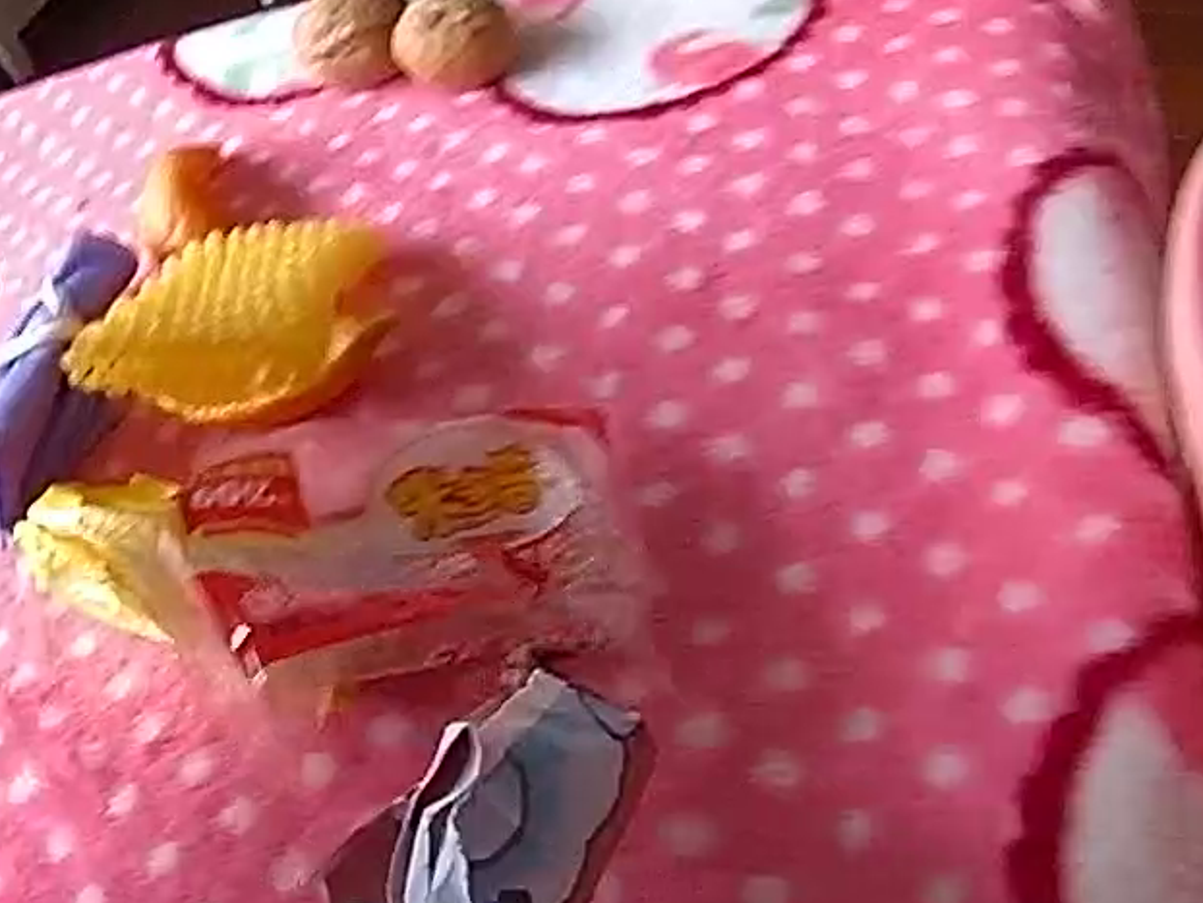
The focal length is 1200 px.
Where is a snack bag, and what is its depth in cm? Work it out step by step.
Position in the image: (352, 553)
Endpoints: (194, 581), (623, 520)
Size in pixels = √((623 - 194)² + (581 - 520)²) = 433 px
Real size ≈ 7.4 cm
Distance from the camera = focal length · real size / size in pixels = 1200 · 7.4 / 433 = 20.5 cm
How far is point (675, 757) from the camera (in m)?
0.196
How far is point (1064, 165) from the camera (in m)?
0.221
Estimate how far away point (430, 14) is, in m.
0.315
